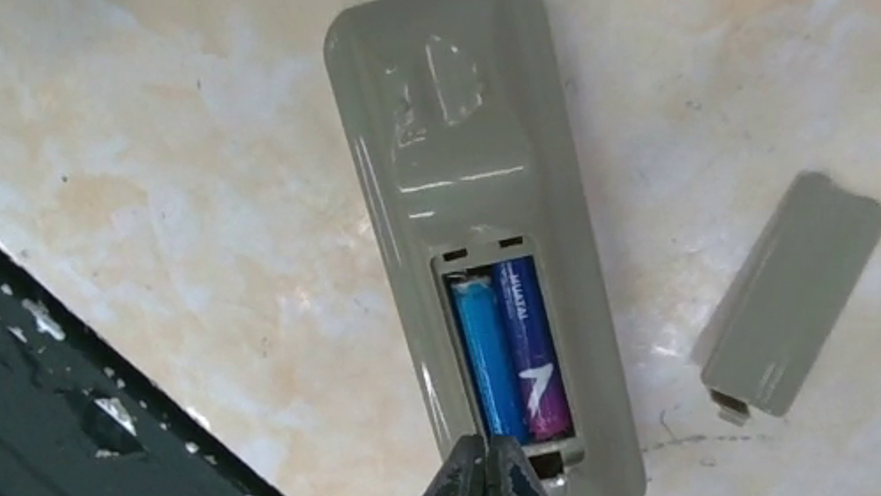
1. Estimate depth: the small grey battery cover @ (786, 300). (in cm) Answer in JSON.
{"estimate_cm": 18.9}
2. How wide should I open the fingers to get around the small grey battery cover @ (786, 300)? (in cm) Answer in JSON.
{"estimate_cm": 2.7}
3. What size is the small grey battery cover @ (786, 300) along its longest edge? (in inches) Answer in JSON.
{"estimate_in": 2.5}
